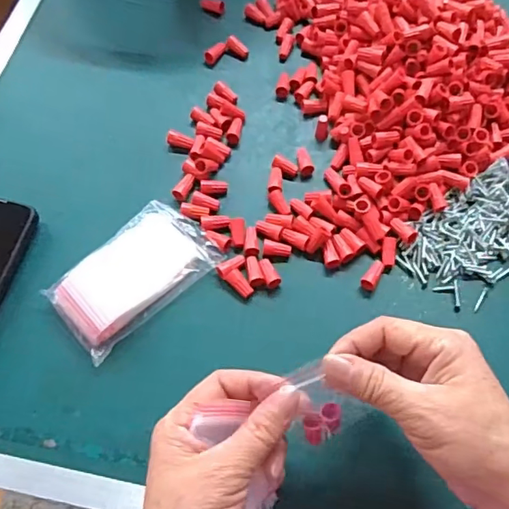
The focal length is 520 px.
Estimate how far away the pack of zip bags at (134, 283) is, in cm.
38.4
